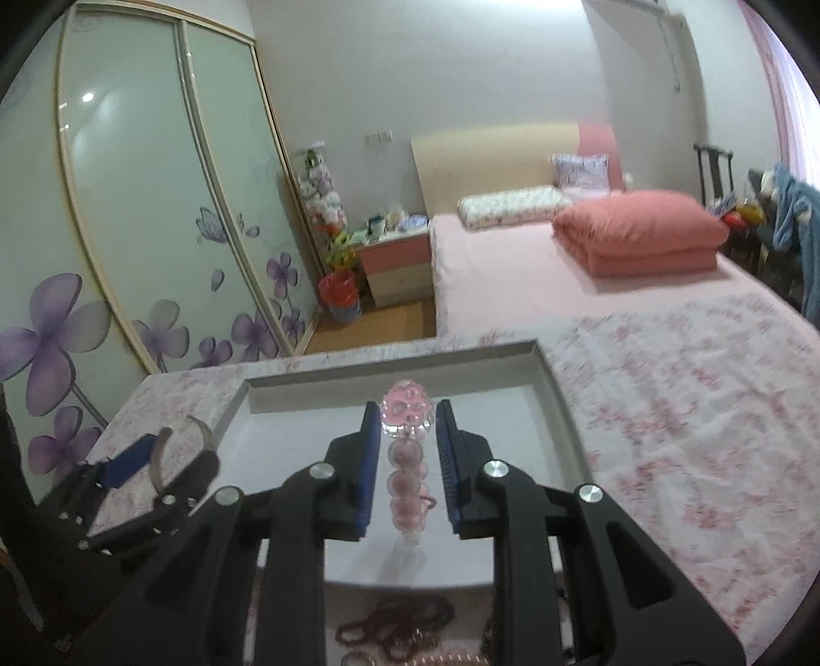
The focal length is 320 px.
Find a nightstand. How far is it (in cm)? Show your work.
Location: (397, 267)
Opposite edges: (391, 231), (405, 300)
Apparent size = √((405 − 391)² + (300 − 231)²) = 70 px
Physical size ≈ 46.3 cm
Distance from the camera = focal length × physical size / apparent size = 320 × 46.3 / 70 = 211.7 cm
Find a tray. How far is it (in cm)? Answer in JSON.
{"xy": [280, 426], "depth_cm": 30.8}
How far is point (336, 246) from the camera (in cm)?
203.0
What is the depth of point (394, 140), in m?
1.83
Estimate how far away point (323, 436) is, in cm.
28.5
